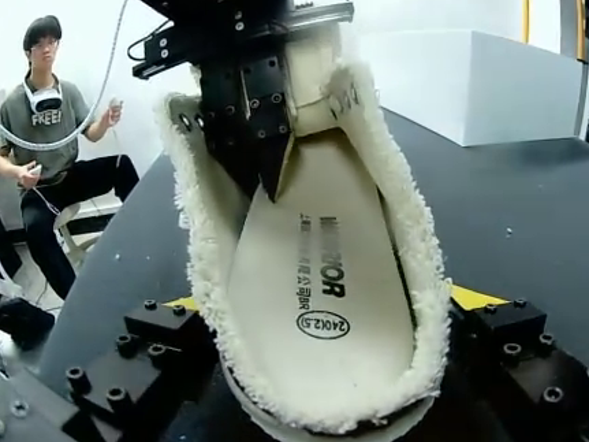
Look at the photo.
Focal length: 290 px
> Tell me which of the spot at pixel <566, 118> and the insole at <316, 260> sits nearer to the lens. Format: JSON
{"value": "insole at <316, 260>"}
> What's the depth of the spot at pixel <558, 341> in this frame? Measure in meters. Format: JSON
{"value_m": 0.084}
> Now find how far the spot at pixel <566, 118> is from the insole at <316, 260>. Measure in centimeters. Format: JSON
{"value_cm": 50.2}
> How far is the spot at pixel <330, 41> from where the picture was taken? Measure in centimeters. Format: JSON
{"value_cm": 14.1}
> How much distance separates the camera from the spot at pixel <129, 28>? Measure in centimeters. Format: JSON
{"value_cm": 110.7}
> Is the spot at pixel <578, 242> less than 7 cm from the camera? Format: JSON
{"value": false}
